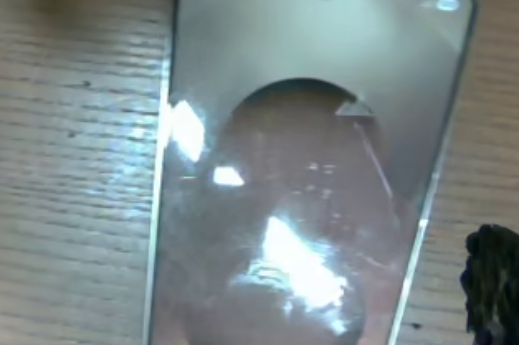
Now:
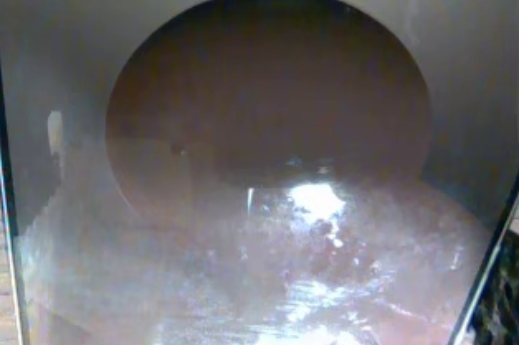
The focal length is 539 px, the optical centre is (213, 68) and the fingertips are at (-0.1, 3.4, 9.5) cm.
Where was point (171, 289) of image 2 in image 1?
[244, 242]
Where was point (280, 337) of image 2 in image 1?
[305, 278]
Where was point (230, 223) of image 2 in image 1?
[280, 200]
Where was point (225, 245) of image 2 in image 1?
[276, 213]
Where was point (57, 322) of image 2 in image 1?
[172, 266]
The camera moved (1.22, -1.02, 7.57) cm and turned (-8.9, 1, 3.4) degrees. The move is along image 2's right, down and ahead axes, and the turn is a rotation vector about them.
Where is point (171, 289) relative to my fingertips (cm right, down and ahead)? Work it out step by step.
Same point in image 1: (244, 242)
Lens distortion: small
With the camera's turn undone = (244, 242) rotated by (8.9, -1, -3.4) degrees = (241, 151)
Parallax in y = 151 − 289 = -138 px
Pixels from centre = 151 − 68 = 83 px
Depth = (focal length × move down − pixels from centre × move ahead) / parallax = (539 × (-1.02) − 83 × 7.57) / (-138) = (-549.78 − 628.31) / (-138) = -1178.09 / (-138) = 8.5 cm
Right of the camera = (x − centre x) × depth / focal length = (171 − 213) × 8.5 / 539 = -0.7 cm
Down from the camera = (y − centre y) × depth / focal length = (289 − 68) × 8.5 / 539 = 3.5 cm
From the fingertips = (right, down, depth) − fingertips = (-0.7, 3.5, 8.5) − (-0.1, 3.4, 9.5) = (-0.6, 0.1, -1.0) cm
Would the fingertips close on that exact spot? yes
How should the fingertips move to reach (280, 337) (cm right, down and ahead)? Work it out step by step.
Same point in image 1: (305, 278)
Lens distortion: small
With the camera's turn undone = (305, 278) rotated by (8.9, -1, -3.4) degrees = (301, 181)
Parallax in y = 181 − 337 = -156 px
Pixels from centre = 181 − 68 = 113 px
Depth = (focal length × move down − pixels from centre × move ahead) / parallax = (539 × (-1.02) − 113 × 7.57) / (-156) = (-549.78 − 855.41) / (-156) = -1405.19 / (-156) = 9.0 cm
Right of the camera = (x − centre x) × depth / focal length = (280 − 213) × 9.0 / 539 = 1.1 cm
Down from the camera = (y − centre y) × depth / focal length = (337 − 68) × 9.0 / 539 = 4.5 cm
From the fingertips = (right, down, depth) − fingertips = (1.1, 4.5, 9.0) − (-0.1, 3.4, 9.5) = (1.2, 1.1, -0.5) cm
Would the fingertips close on that exact spot? yes
